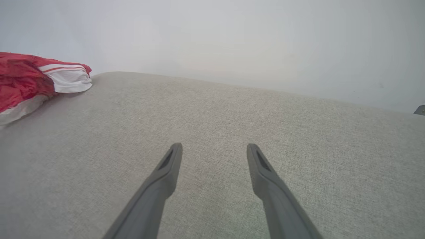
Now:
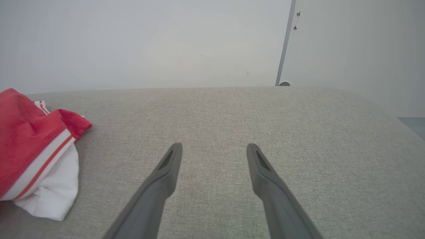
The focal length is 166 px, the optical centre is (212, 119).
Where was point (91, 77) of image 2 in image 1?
[189, 62]
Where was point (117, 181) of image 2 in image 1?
[253, 232]
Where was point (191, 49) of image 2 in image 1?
[310, 45]
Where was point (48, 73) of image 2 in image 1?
[153, 54]
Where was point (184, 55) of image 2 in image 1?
[299, 51]
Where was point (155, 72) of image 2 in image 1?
[255, 67]
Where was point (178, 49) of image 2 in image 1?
[293, 43]
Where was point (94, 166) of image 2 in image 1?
[218, 193]
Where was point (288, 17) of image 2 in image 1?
out of view
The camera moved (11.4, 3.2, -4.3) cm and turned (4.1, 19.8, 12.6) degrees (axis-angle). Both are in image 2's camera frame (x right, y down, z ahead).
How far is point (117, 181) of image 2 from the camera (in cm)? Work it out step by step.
Same point in image 1: (253, 232)
Lens distortion: small
Without the rotation = (253, 232) rotated by (-4.1, -19.8, -12.6) degrees = (221, 238)
Shift in x = 221 - 117 = 104 px
Pixels from centre = 221 - 212 = 9 px
Depth = (focal length * move right - pixels from centre * move ahead) / shift = (166 * 11.4 - 9 * (-4.3)) / 104 = (1892.4 - (-38.7)) / 104 = 1931.1 / 104 = 18.6 cm
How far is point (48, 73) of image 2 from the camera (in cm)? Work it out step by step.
Same point in image 1: (153, 54)
Lens distortion: too large to triangulate
Depth by eye ~ 56.0 cm
